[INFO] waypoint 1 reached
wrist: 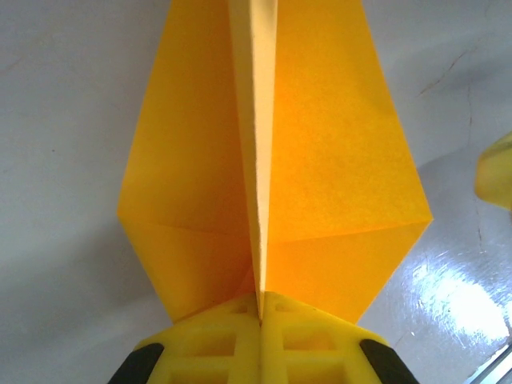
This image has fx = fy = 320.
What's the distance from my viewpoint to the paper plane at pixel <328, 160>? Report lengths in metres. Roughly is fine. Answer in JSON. {"result_m": 0.10}
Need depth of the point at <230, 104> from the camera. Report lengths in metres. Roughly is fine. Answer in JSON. {"result_m": 0.09}
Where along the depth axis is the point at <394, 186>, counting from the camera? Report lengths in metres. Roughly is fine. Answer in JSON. {"result_m": 0.10}
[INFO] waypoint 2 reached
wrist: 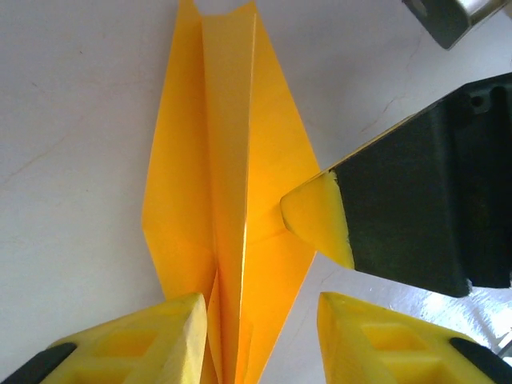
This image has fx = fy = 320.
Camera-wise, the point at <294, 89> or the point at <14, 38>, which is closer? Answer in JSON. {"result": "point at <14, 38>"}
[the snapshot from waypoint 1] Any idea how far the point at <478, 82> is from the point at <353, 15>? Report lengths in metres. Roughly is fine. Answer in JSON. {"result_m": 0.09}
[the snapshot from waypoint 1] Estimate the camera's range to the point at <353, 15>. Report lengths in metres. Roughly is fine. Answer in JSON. {"result_m": 0.11}
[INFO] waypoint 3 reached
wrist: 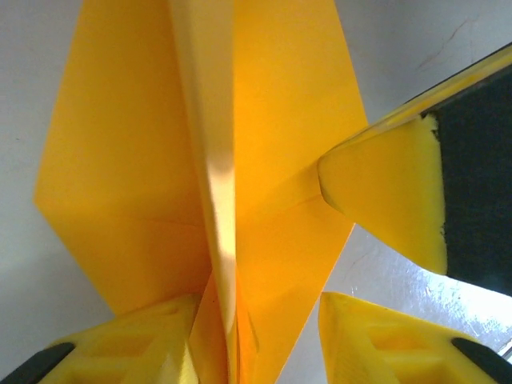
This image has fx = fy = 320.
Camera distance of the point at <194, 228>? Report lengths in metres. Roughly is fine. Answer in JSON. {"result_m": 0.10}
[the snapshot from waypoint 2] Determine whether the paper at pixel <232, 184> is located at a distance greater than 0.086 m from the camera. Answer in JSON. {"result": true}
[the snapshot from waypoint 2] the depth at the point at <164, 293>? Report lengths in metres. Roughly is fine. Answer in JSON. {"result_m": 0.14}
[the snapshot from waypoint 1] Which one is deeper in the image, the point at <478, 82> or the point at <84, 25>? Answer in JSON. {"result": "point at <478, 82>"}
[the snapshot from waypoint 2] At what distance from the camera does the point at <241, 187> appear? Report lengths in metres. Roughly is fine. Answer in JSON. {"result_m": 0.13}
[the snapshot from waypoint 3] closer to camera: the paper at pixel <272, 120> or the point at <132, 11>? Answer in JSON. {"result": "point at <132, 11>"}
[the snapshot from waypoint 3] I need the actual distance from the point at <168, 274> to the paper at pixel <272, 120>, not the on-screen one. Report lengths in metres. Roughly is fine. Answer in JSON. {"result_m": 0.06}
